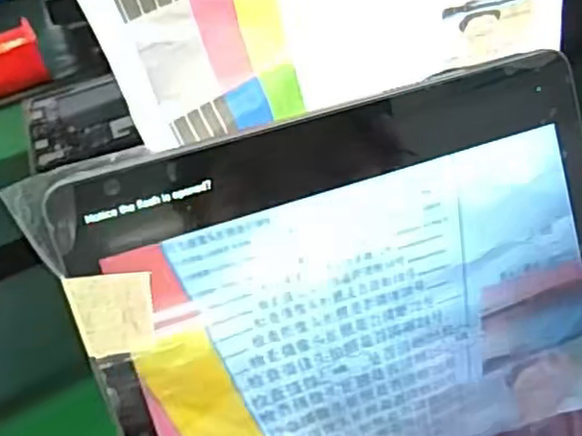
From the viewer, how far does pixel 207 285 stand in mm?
222

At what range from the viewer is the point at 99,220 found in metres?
0.215

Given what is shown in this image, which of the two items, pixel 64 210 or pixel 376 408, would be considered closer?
pixel 64 210

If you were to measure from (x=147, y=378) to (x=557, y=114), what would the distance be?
0.501ft

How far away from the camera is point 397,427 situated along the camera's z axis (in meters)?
0.238

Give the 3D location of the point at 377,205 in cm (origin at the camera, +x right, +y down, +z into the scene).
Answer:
(2.8, -0.4, 21.9)

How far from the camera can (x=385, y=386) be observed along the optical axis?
0.767 ft

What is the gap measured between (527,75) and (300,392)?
127 millimetres

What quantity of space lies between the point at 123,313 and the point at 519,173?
13.0cm

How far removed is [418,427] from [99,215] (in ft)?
0.407

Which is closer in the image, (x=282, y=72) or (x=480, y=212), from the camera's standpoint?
(x=480, y=212)

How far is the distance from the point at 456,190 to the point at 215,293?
82 mm

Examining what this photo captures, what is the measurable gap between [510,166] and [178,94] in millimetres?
214

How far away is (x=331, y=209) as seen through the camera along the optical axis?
0.218 m

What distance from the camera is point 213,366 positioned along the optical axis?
0.751 feet

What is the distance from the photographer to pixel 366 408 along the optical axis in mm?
235

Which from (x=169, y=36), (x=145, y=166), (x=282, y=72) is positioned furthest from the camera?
(x=282, y=72)

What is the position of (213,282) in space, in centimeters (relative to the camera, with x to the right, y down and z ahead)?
(-2.2, 1.9, 22.2)

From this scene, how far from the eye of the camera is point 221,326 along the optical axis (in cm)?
22.5

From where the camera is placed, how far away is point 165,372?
227 mm

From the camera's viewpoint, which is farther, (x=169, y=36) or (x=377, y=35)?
(x=377, y=35)

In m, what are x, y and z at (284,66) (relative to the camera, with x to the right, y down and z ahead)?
(-0.004, -0.090, 0.402)

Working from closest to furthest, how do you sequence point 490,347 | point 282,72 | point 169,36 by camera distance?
point 490,347, point 169,36, point 282,72
